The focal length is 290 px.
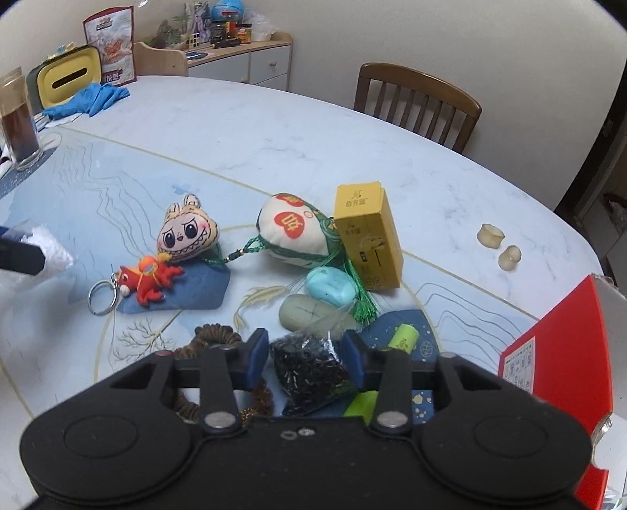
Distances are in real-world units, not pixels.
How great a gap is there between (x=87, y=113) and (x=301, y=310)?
63.7cm

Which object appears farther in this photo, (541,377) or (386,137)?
(386,137)

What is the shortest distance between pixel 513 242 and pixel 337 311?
0.887ft

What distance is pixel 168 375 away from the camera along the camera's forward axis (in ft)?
0.240

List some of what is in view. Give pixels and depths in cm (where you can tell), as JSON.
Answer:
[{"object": "red box", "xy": [556, 353]}, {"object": "pale stone", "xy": [306, 311], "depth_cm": 19.0}, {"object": "brown bead string", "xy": [218, 337]}, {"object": "green tube", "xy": [403, 338], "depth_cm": 18.5}]

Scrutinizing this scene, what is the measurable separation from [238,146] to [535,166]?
1.153m

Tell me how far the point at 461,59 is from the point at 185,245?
110.6 centimetres

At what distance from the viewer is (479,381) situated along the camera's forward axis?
7.2 cm

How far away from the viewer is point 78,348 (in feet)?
0.522

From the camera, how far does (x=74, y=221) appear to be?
0.771 feet

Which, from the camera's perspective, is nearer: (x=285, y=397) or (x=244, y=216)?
(x=285, y=397)

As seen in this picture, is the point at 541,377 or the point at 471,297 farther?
the point at 471,297

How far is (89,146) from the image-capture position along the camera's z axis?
33.4cm

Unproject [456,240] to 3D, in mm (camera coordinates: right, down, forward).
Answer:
(158, -30, 283)

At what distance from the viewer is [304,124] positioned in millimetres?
407

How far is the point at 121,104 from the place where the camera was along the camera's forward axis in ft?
1.466

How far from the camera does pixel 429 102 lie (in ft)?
2.901

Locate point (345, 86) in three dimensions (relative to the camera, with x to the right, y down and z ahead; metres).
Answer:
(0.148, -0.735, 1.012)
